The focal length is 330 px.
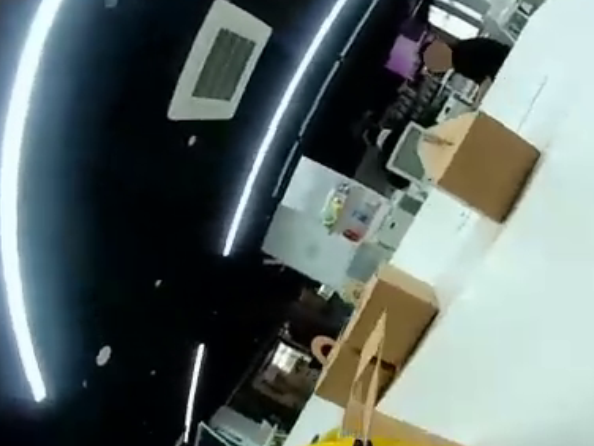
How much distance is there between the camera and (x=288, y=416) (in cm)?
535.1

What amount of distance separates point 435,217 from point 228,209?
350.1cm

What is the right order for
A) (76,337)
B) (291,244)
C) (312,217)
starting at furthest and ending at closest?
(291,244) → (312,217) → (76,337)

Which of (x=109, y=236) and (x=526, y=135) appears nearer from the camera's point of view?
(x=526, y=135)

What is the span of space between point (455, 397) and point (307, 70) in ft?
14.382

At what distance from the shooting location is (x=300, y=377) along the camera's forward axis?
5364 mm

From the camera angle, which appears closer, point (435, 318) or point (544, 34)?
point (435, 318)

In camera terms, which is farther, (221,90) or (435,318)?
(221,90)

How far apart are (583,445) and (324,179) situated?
13.914ft

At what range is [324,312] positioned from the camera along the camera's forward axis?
5514 mm

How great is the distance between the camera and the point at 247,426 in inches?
212.13

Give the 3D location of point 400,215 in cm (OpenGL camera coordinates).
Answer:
(99.2, 8.3, -312.8)

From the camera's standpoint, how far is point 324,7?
3.246m

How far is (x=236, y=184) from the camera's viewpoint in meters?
3.920

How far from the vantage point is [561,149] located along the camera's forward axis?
0.235 metres

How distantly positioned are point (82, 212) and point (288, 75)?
2585mm

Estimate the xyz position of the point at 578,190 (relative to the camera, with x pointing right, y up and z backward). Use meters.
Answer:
(0.200, 0.034, -0.179)

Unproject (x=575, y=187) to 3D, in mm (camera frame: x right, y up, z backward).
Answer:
(203, 38, -185)

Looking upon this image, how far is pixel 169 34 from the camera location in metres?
1.824

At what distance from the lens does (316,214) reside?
14.248 feet

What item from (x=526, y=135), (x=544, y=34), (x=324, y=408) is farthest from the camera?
(x=324, y=408)

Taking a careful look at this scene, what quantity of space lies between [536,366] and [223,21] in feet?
8.485

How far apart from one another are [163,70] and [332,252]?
4.151 meters
